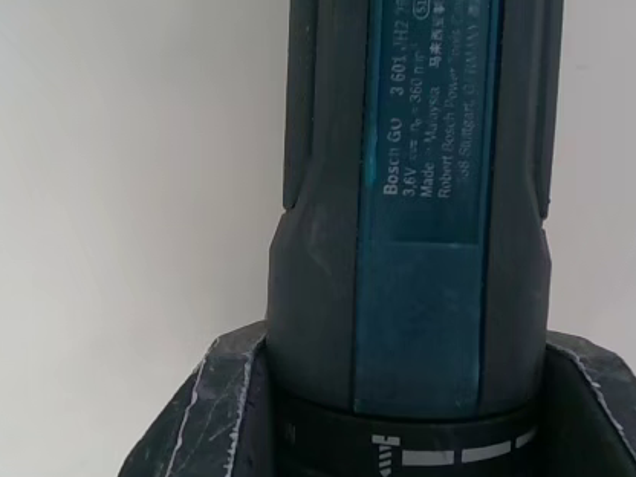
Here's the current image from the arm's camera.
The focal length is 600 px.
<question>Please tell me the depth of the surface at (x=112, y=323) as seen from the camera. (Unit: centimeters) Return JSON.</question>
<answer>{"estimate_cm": 9.5}</answer>
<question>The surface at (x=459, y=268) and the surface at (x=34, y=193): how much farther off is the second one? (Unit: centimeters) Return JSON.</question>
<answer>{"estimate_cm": 2.7}</answer>
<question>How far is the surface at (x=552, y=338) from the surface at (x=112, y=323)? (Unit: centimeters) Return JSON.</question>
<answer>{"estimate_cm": 6.6}</answer>
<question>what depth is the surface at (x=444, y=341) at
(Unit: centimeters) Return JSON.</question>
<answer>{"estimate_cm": 6.8}</answer>
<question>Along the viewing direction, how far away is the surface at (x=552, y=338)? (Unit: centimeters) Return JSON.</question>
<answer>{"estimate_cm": 8.1}</answer>
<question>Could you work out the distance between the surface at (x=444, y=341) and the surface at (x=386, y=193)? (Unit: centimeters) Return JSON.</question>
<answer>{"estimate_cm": 1.8}</answer>
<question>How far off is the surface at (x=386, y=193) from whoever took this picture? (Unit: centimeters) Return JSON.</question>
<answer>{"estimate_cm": 6.8}</answer>
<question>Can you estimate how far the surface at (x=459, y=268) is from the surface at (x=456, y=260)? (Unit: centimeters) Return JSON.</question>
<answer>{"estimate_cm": 0.1}</answer>
